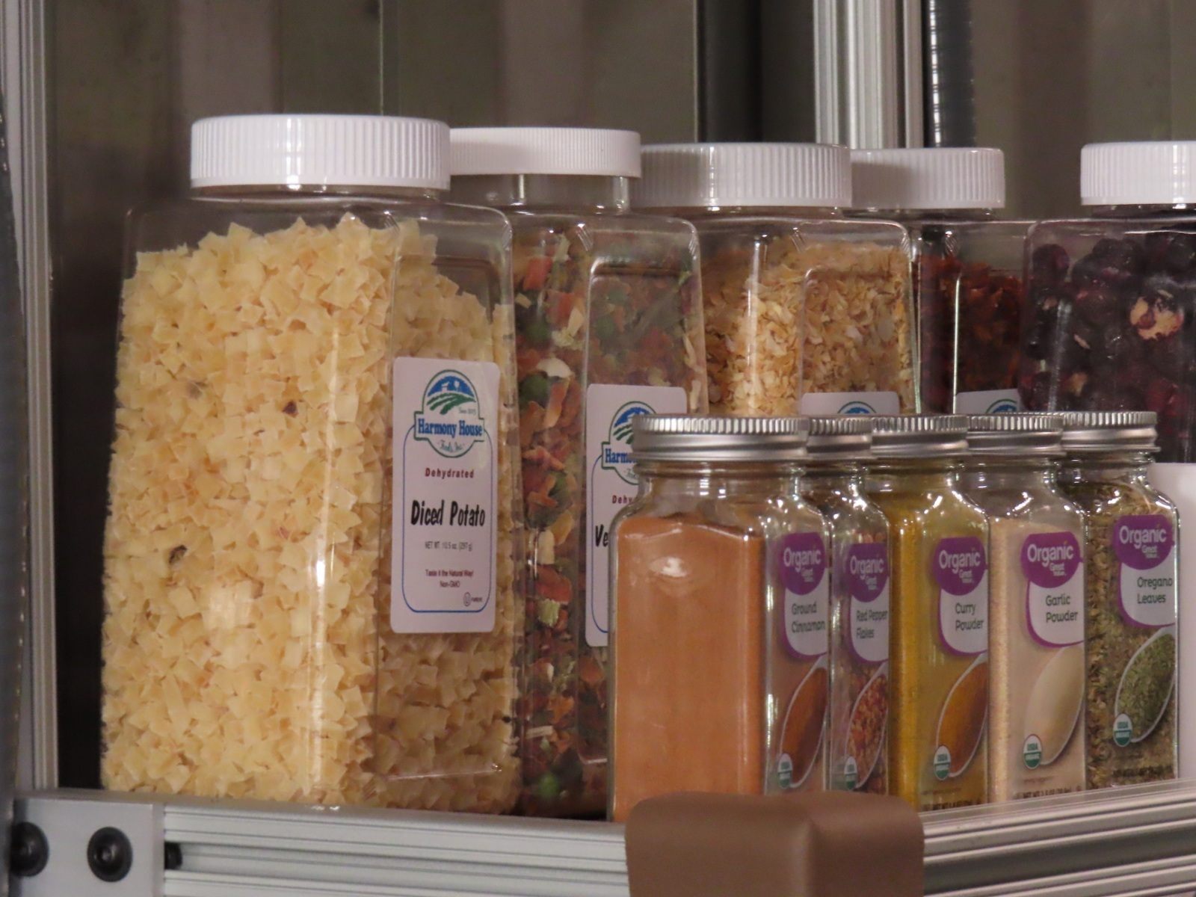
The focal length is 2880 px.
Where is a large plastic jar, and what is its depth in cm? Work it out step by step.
Pixel: (309, 478)
Endpoints: (314, 799), (318, 119)
Apparent size = sqrt((318 - 314)**2 + (799 - 119)**2) = 680 px
Actual size ~ 18.6 cm
Depth = focal length * actual size / apparent size = 2880 * 18.6 / 680 = 78.8 cm
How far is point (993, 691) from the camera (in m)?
0.775
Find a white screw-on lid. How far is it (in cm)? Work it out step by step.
Pixel: (321, 151)
Endpoints: (191, 149), (448, 153)
Apparent size = sqrt((448 - 191)**2 + (153 - 149)**2) = 257 px
Actual size ~ 7.0 cm
Depth = focal length * actual size / apparent size = 2880 * 7.0 / 257 = 78.4 cm
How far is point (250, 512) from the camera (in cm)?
78.2
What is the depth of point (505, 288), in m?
0.808
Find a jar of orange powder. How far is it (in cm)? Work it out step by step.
Pixel: (719, 613)
Endpoints: (715, 788), (723, 418)
Apparent size = sqrt((723 - 715)**2 + (788 - 418)**2) = 370 px
Actual size ~ 9.2 cm
Depth = focal length * actual size / apparent size = 2880 * 9.2 / 370 = 71.6 cm
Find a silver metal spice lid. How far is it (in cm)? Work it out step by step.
Pixel: (717, 438)
Endpoints: (632, 438), (807, 438)
Apparent size = 807 - 632 = 175 px
Actual size ~ 4.4 cm
Depth = focal length * actual size / apparent size = 2880 * 4.4 / 175 = 72.4 cm
